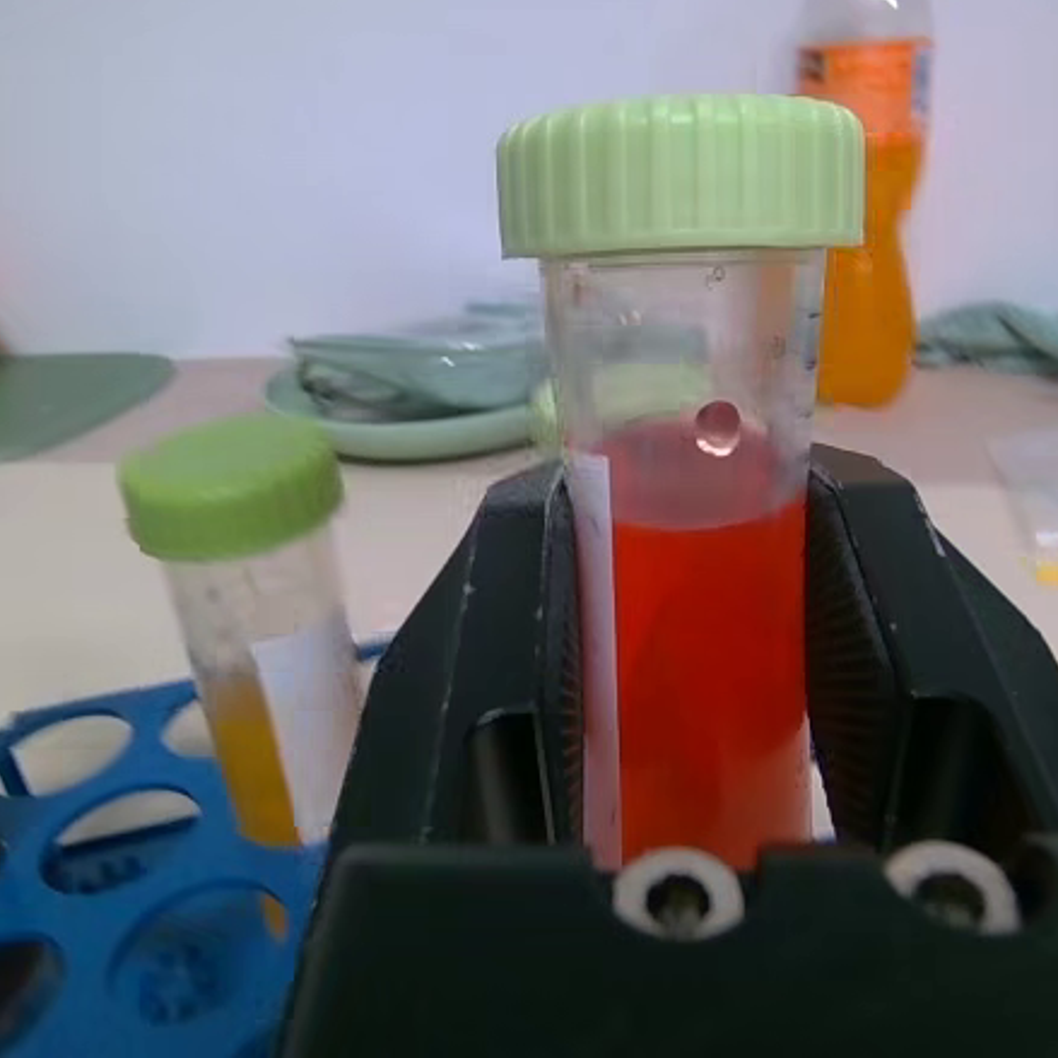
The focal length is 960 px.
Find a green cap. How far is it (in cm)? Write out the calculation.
Location: (242, 485)
Endpoints: (127, 514), (335, 462)
Size in pixels = √((335 - 127)² + (514 - 462)²) = 214 px
True size ≈ 3.2 cm
Depth = focal length × true size / size in pixels = 960 × 3.2 / 214 = 14.4 cm
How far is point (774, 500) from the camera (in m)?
0.084
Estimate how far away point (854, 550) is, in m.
0.078
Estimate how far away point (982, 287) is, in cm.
53.9
